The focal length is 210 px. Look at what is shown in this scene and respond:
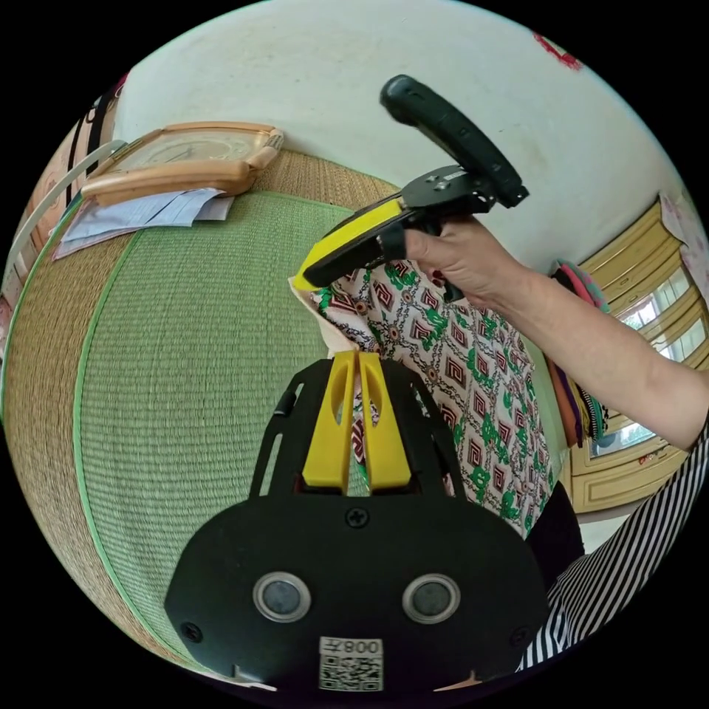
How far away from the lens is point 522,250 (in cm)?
81.4

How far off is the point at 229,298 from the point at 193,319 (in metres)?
0.04

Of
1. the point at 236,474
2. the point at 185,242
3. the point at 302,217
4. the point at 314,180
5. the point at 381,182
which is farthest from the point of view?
the point at 381,182

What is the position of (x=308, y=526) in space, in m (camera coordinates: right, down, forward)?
(-0.013, 0.044, 0.044)

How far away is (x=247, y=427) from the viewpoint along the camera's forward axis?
0.527ft

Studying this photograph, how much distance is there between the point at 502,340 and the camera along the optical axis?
449 mm

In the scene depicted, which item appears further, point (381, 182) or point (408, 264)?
point (381, 182)

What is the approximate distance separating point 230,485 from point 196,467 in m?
0.03

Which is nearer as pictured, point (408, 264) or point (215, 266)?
point (215, 266)

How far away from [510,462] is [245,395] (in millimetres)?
436

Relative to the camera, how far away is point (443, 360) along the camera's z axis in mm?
301

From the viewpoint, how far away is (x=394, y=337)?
26.5 centimetres

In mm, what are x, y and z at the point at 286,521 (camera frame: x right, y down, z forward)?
(-19, 43, 45)

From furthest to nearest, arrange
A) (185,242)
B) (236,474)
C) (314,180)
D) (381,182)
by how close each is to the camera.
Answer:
(381,182), (314,180), (185,242), (236,474)

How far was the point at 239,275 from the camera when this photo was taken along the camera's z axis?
20.3 centimetres

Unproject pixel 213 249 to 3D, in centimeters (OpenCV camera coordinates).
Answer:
(-17.5, -13.6, 19.6)

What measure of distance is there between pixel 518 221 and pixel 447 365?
37.47 inches

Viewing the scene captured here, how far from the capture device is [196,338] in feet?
0.53

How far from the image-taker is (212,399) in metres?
0.15

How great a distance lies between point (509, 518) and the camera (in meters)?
0.24

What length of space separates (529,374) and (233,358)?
664 mm

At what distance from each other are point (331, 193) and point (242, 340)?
0.37m
